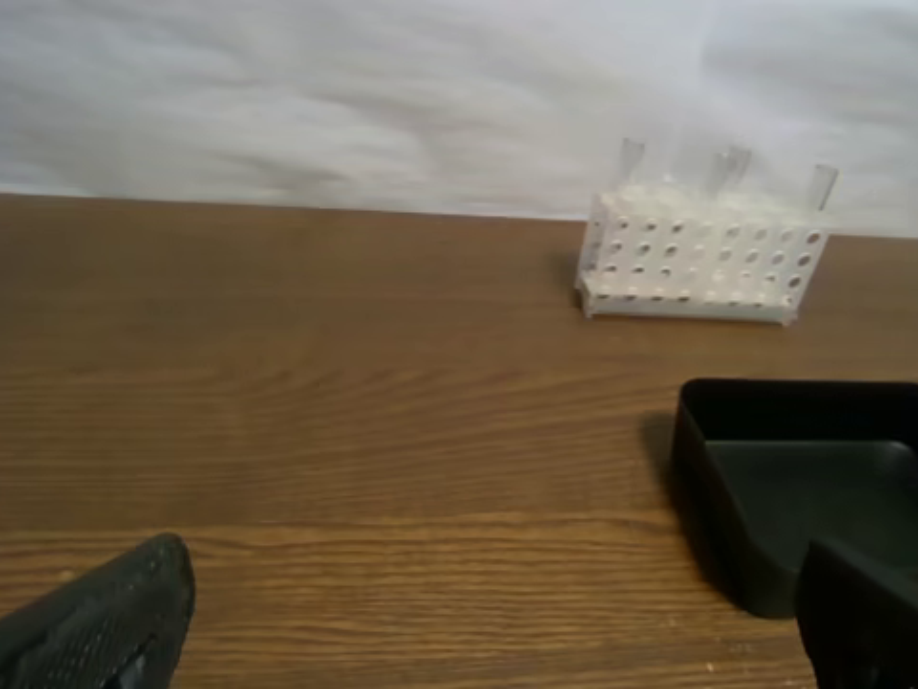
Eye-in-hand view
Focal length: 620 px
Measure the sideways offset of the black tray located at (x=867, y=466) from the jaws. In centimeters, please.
right by 22.3 cm

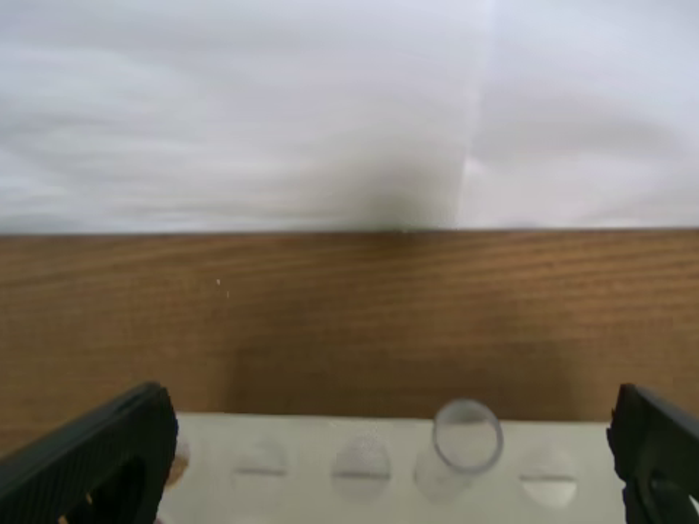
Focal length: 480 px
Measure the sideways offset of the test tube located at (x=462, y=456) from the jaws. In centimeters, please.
right by 1.9 cm

